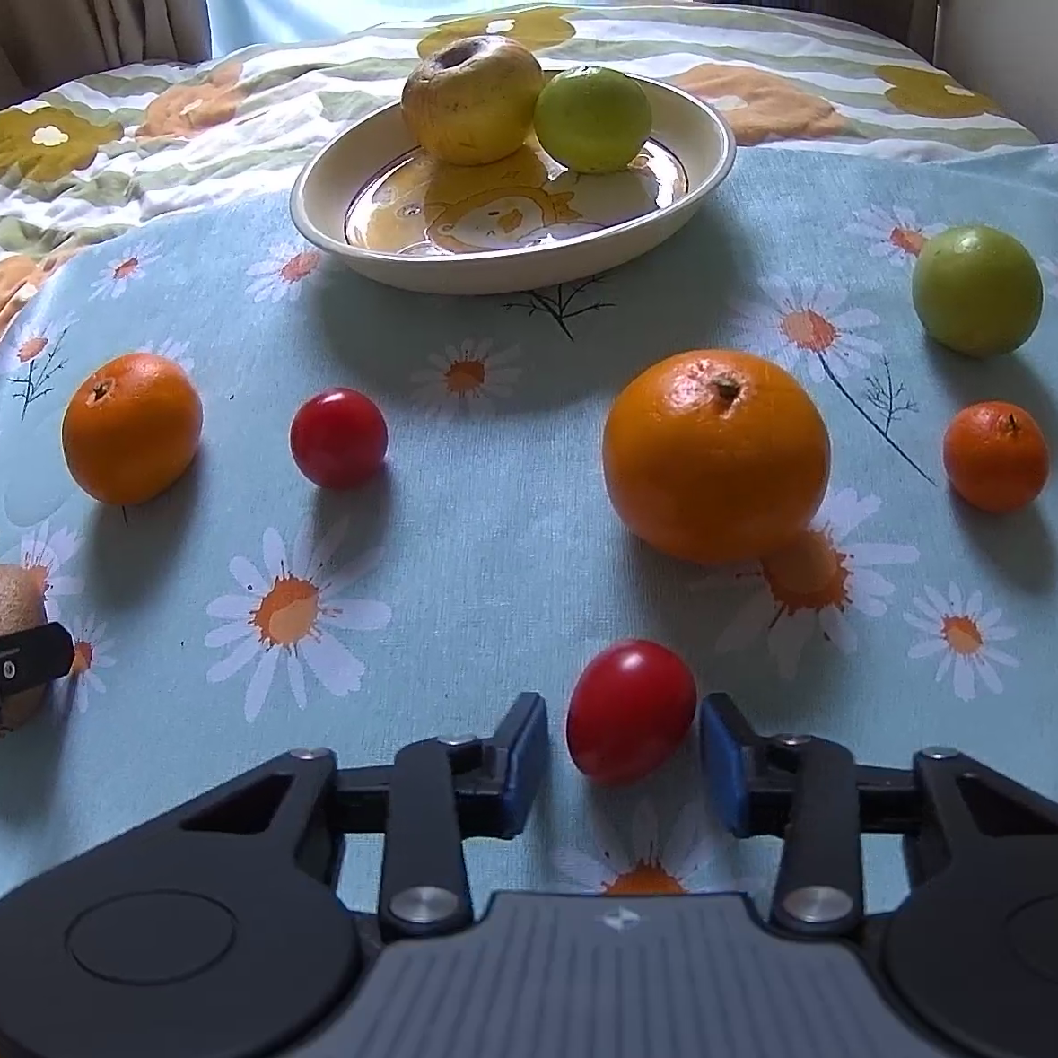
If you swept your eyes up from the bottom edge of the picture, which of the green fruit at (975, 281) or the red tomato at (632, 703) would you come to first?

The red tomato.

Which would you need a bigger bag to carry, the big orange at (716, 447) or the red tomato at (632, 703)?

The big orange.

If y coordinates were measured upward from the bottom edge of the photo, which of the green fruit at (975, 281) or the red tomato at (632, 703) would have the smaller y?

The red tomato.

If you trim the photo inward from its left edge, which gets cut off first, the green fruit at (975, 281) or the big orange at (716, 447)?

The big orange.

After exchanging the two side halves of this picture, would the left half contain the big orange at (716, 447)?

Yes.

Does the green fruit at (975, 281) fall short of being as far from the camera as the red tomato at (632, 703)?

No.

